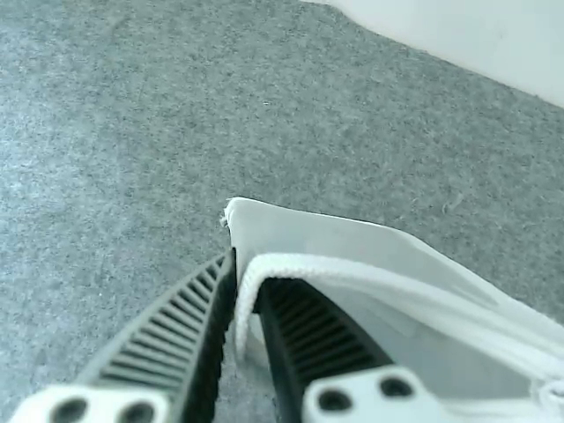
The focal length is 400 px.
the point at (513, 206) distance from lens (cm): 32
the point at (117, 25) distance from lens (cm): 35
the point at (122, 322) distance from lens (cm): 26
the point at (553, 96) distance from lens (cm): 35
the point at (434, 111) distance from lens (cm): 35
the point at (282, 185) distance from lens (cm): 30
